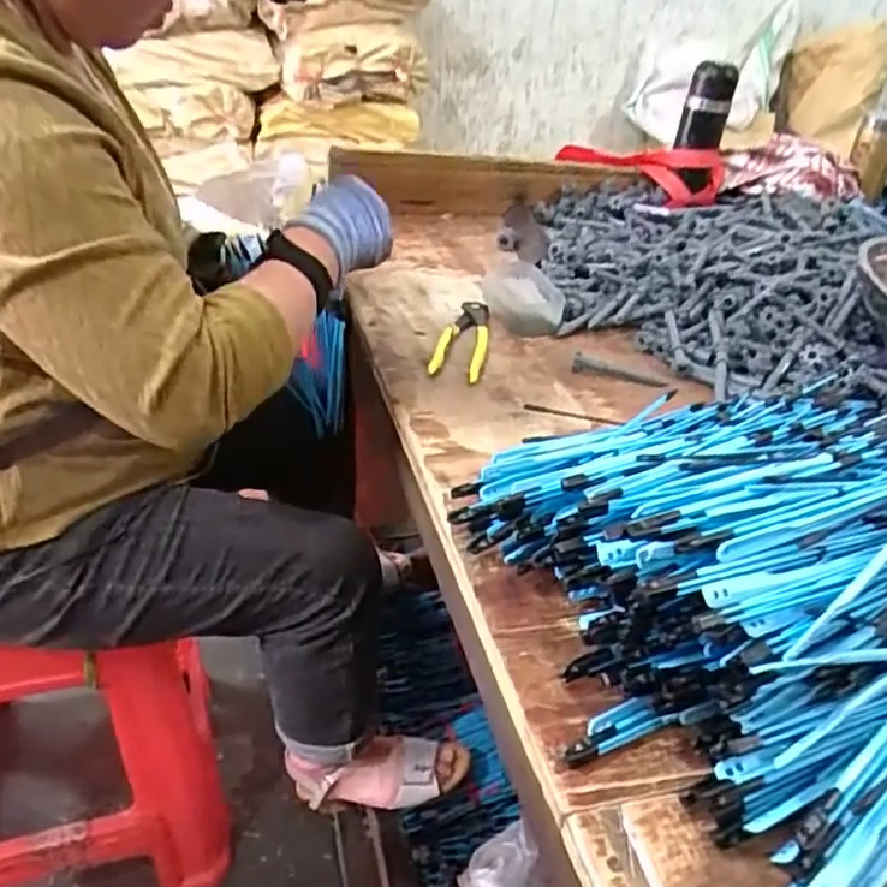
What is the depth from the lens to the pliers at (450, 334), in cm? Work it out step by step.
Edge pixels: (463, 303), (438, 373)
Real size across the view ≈ 7.5 cm
Size in the image = √((463 − 438)² + (373 − 303)²) = 74 px
Focal length ≈ 770 px
Depth = focal length × real size ÷ size in the image = 770 × 7.5 ÷ 74 = 78.0 cm
